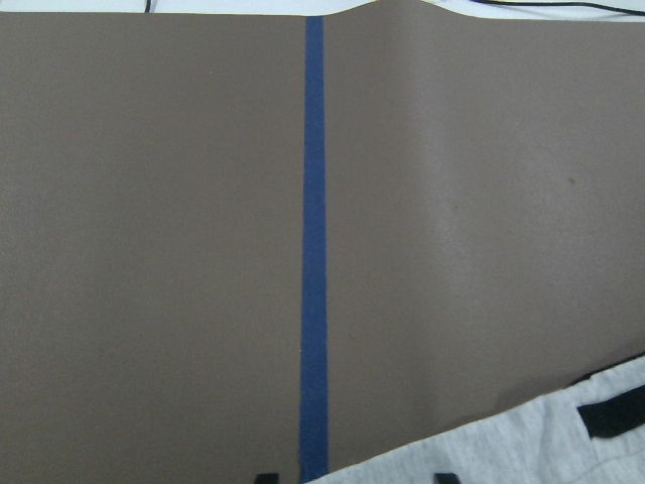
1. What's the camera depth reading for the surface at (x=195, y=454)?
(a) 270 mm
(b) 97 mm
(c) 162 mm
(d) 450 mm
(c)
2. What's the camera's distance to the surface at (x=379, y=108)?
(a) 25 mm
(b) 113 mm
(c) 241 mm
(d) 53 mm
(c)
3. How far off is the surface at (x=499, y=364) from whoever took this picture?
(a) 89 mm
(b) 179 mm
(b)
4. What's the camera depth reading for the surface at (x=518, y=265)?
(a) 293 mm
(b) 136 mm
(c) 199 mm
(c)
